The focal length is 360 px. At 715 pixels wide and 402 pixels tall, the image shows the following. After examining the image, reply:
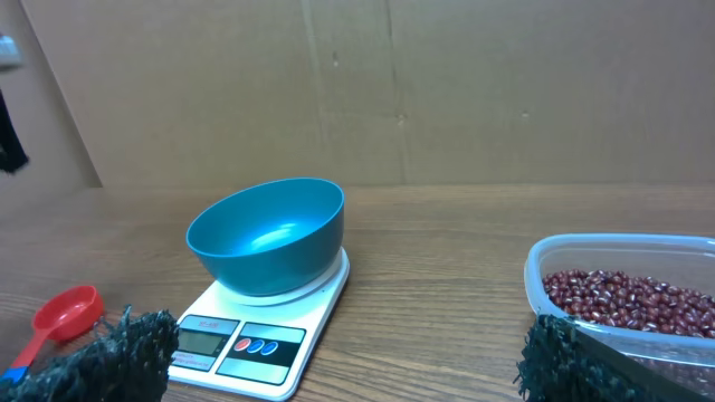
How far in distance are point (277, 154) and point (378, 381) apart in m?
0.512

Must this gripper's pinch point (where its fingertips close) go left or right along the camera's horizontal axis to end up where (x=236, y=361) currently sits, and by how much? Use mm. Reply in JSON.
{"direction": "left", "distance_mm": 104}

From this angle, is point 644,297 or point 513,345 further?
point 513,345

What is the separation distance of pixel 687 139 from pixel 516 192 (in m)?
0.225

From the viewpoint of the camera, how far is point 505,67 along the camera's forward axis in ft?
1.717

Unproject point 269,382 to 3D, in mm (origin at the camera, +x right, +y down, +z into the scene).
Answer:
(-69, 149, 295)

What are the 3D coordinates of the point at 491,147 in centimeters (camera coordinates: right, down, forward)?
(21.8, -8.3, 58.0)

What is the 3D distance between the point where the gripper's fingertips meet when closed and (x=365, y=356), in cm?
25.1

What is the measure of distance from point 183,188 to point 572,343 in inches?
34.51

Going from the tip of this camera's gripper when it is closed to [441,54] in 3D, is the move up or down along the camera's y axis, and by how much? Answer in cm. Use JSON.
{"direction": "up", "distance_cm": 25.3}

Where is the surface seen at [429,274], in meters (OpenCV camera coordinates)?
(0.085, 0.085, 0.413)

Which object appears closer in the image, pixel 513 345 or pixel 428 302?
pixel 513 345

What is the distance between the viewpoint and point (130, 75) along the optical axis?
2.455ft

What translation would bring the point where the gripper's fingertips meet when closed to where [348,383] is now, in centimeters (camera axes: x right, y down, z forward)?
(-0.5, 11.8, 20.5)

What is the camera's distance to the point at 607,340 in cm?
21.9

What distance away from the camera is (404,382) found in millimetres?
293

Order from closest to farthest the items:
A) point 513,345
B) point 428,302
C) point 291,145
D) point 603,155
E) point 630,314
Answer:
point 630,314 < point 513,345 < point 428,302 < point 603,155 < point 291,145

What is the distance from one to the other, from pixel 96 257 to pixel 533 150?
71.7 centimetres

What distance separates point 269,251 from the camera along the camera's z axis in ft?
1.031

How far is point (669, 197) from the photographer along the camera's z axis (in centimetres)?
47.8

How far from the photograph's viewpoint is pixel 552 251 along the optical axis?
0.307m

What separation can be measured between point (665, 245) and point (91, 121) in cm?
105.6

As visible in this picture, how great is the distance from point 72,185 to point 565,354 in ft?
3.810

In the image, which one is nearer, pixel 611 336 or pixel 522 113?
pixel 611 336

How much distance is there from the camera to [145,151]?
2.722 ft

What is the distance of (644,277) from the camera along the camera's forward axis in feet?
0.973

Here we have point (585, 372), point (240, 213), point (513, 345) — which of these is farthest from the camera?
point (240, 213)
